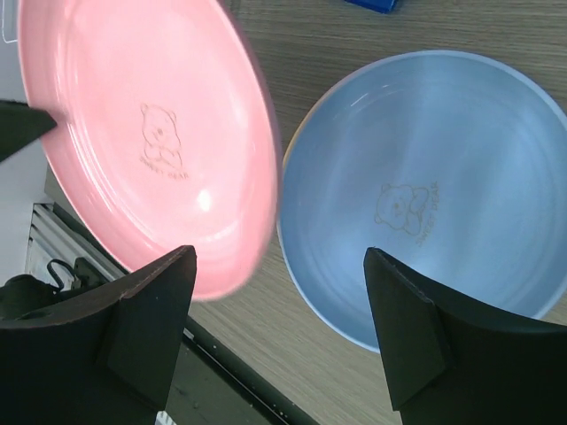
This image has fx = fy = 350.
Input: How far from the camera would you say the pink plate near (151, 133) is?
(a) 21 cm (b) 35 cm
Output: (a)
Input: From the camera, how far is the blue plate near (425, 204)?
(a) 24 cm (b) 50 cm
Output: (a)
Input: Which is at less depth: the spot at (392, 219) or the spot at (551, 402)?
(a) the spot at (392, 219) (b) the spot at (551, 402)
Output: (b)
